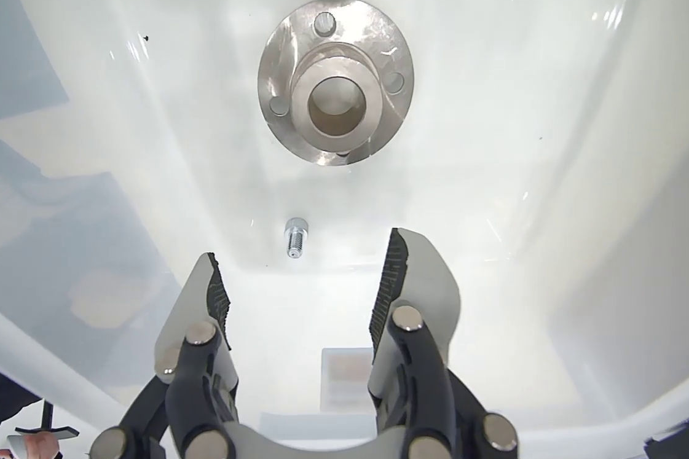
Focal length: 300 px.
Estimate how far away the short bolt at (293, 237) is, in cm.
16.1
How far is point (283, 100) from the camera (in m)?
0.104
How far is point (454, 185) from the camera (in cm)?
13.7
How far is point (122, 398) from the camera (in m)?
0.097
